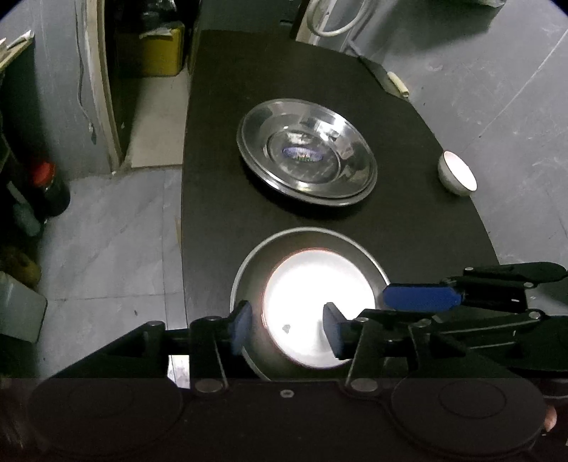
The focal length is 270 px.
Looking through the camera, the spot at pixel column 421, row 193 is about 0.347 m away.
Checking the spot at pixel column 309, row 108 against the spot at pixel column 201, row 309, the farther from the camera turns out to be the spot at pixel column 309, row 108.
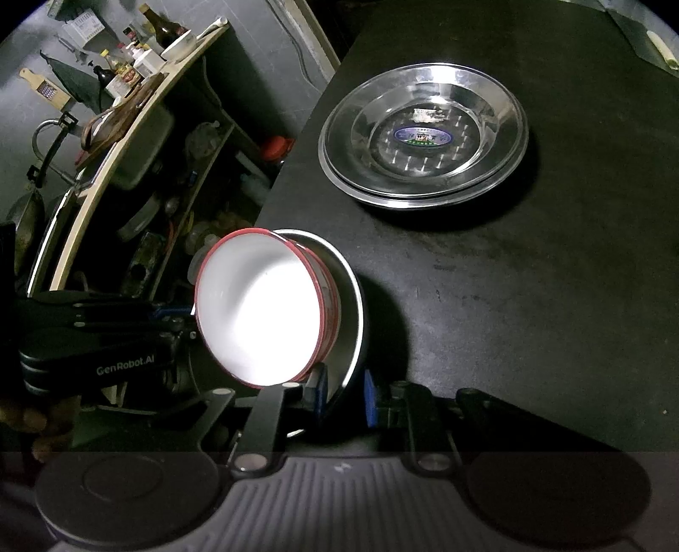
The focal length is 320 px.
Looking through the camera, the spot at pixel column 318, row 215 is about 0.250 m away.
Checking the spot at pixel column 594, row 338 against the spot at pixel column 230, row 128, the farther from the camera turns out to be the spot at pixel column 230, row 128.
